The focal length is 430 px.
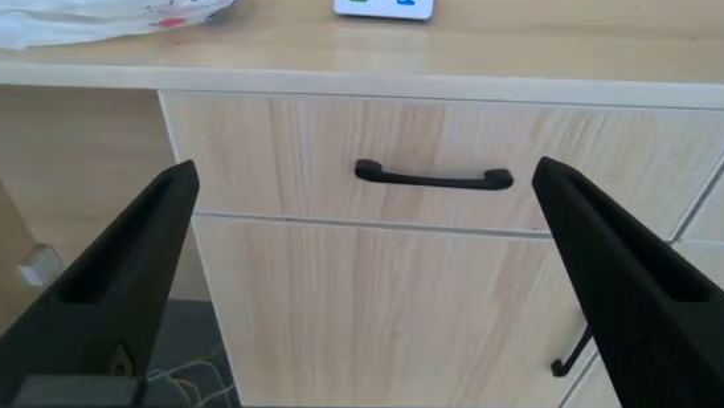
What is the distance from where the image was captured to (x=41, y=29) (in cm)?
32.3

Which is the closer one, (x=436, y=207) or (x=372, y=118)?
(x=372, y=118)

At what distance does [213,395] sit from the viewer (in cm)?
106.9

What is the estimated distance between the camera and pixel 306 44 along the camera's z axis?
370mm

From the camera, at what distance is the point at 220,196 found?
39.2cm

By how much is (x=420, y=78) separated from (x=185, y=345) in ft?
3.615

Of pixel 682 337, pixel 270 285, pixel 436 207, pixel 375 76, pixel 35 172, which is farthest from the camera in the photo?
pixel 35 172

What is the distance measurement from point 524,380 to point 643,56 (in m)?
0.452

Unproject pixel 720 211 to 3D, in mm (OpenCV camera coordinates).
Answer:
(320, 6, 404)

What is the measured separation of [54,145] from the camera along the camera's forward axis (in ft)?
2.969

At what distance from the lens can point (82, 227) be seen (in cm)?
108.6

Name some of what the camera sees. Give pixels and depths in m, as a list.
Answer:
- dark handle (433, 179): 0.365 m

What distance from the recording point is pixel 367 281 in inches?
18.69

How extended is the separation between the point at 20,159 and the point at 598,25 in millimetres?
1133

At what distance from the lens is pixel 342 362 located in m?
0.583

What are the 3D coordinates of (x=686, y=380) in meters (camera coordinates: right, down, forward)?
(0.051, 0.028, 0.072)

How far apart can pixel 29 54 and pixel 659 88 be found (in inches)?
19.64

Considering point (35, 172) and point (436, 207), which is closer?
point (436, 207)
